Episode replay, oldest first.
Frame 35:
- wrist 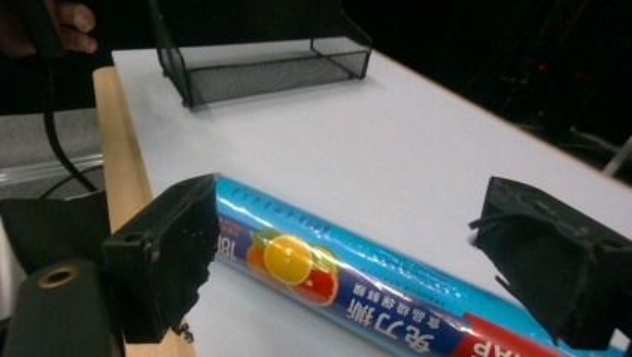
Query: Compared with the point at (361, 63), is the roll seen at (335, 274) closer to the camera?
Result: Yes
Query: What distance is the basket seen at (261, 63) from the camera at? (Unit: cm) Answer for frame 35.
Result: 45.5
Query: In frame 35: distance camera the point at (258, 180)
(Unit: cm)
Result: 34.2
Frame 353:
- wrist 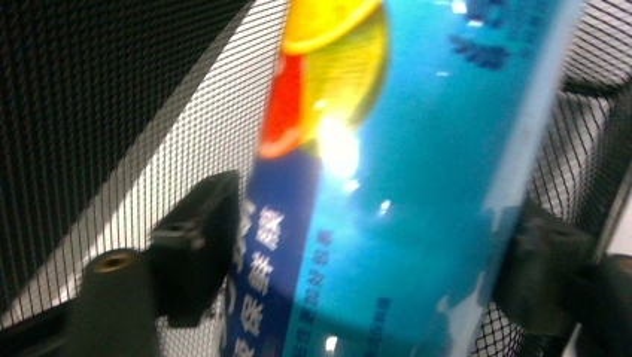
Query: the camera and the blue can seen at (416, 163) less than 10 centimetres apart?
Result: Yes
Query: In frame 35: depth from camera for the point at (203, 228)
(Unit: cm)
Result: 8.0
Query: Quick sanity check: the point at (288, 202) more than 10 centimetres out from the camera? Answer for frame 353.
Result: No
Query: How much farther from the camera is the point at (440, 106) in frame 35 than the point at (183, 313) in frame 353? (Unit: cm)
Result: 46.1
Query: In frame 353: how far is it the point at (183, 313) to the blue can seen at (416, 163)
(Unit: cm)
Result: 6.2
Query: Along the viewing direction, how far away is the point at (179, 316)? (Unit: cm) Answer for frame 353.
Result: 7.5
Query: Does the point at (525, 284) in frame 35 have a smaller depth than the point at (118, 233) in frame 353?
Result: Yes
